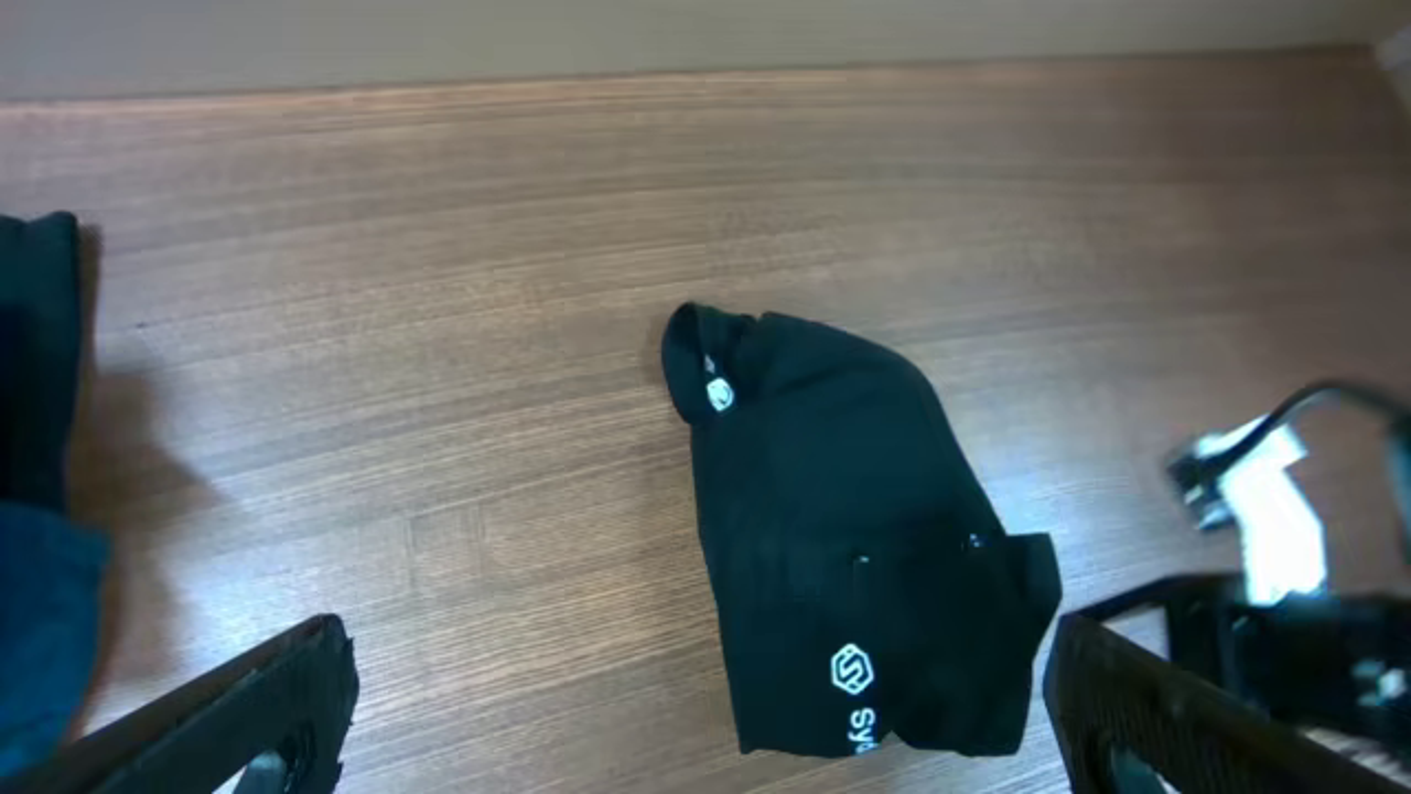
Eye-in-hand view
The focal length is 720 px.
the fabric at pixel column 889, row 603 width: 0.161 meters.
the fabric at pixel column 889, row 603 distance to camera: 0.365 meters.
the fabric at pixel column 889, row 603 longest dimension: 0.227 meters.
